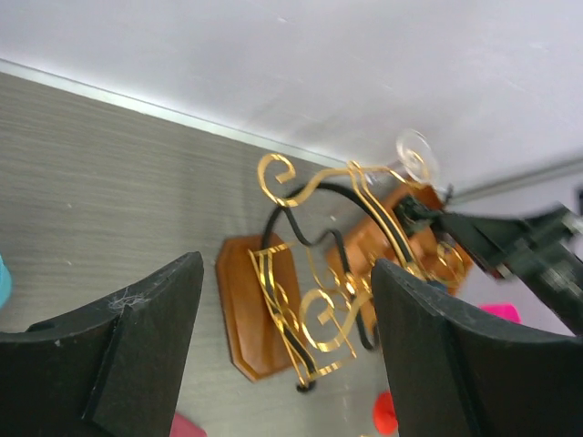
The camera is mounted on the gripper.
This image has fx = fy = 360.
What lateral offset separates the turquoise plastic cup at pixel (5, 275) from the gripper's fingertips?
Left: 317 millimetres.

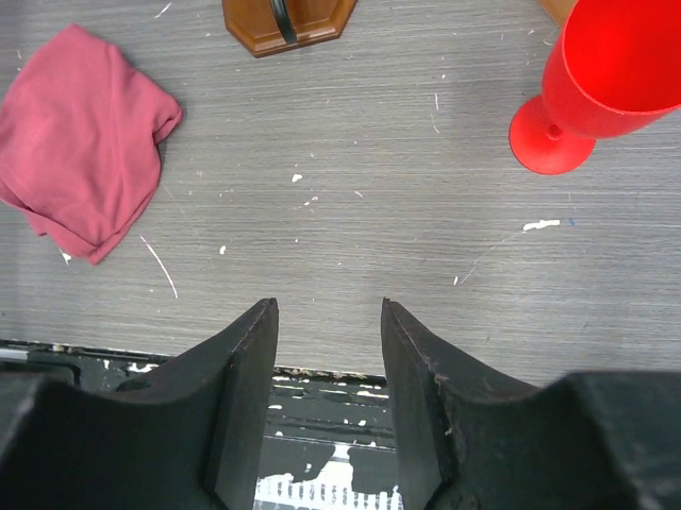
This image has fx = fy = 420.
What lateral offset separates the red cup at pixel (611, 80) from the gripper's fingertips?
Right: 199 millimetres.

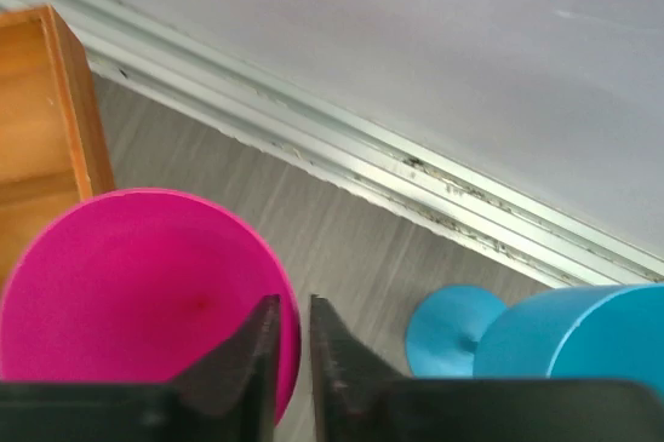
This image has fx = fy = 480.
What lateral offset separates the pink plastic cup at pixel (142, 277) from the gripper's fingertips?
Left: 54 millimetres.

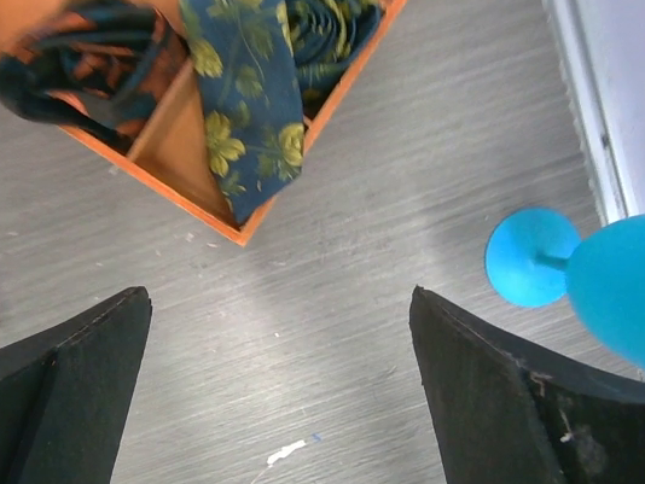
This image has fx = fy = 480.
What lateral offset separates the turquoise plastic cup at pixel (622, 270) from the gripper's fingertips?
Right: 155 millimetres.

